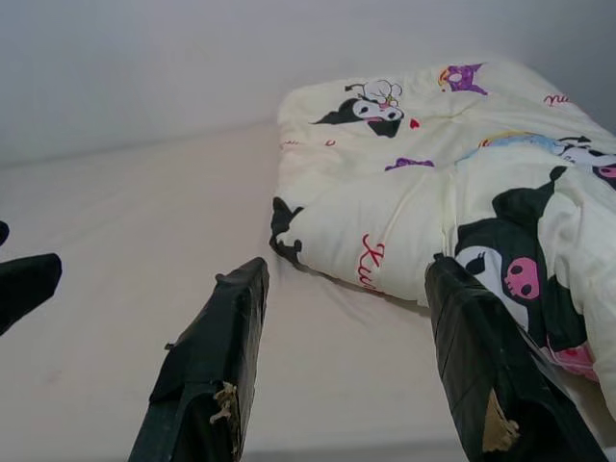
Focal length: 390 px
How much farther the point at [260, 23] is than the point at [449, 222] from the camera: 18.5 inches.
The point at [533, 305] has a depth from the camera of 15.1 inches.
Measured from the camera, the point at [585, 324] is 13.3 inches away.
